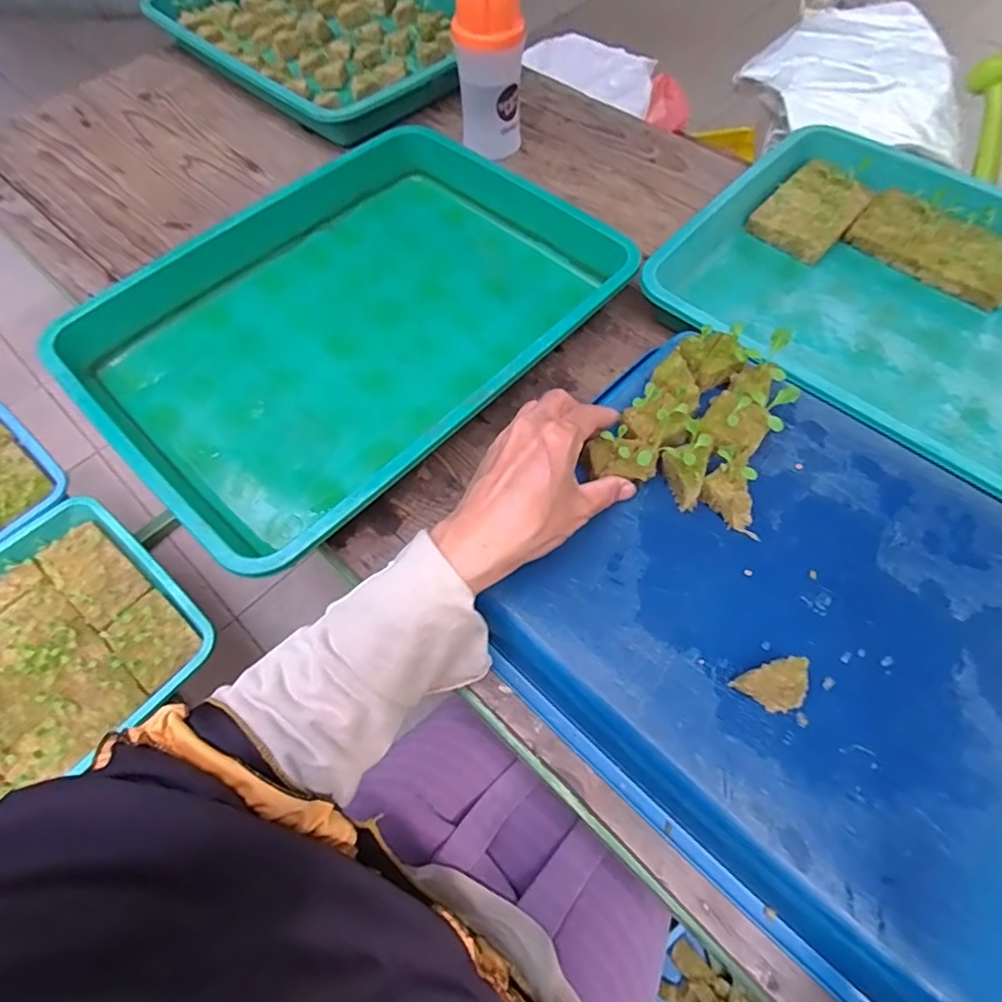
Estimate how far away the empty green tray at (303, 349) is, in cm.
48.0
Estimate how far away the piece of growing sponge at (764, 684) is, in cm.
30.3
